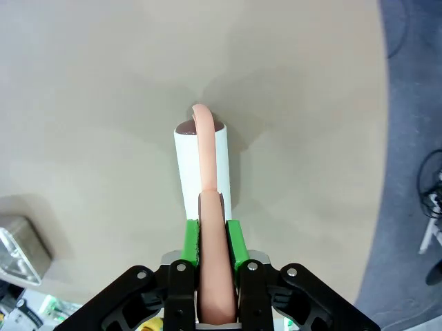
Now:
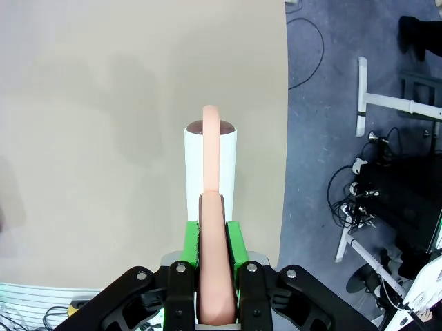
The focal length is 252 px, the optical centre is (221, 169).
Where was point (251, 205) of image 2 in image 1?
[331, 248]
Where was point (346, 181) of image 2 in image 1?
[436, 166]
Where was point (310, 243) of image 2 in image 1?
[396, 233]
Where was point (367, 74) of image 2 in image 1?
out of view
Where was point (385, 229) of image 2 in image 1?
out of view
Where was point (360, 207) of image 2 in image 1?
out of view
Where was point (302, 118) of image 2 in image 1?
[392, 96]
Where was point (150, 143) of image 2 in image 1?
hidden
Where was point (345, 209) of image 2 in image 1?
[434, 199]
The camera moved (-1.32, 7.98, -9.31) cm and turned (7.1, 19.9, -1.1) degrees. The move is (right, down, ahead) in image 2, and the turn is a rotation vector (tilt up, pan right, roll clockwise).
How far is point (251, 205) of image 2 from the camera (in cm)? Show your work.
Same point in image 1: (331, 248)
Lens distortion: too large to triangulate
Estimated depth ≈ 39.4 cm
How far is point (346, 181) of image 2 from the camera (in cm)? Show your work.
Same point in image 1: (436, 166)
Lens distortion: too large to triangulate
Estimated depth ≈ 145.8 cm
